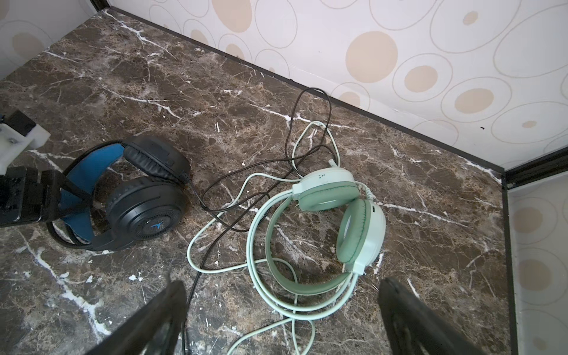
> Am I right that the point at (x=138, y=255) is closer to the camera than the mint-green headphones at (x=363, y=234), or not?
No.
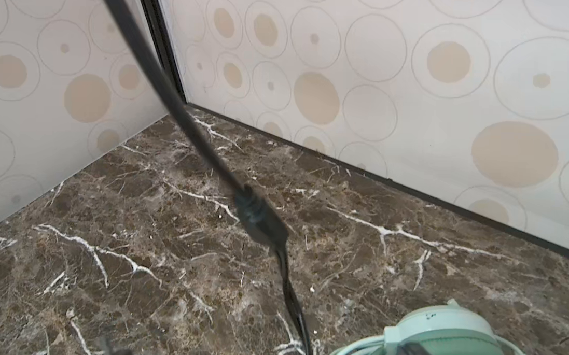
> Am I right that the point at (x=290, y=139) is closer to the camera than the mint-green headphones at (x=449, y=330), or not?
No.
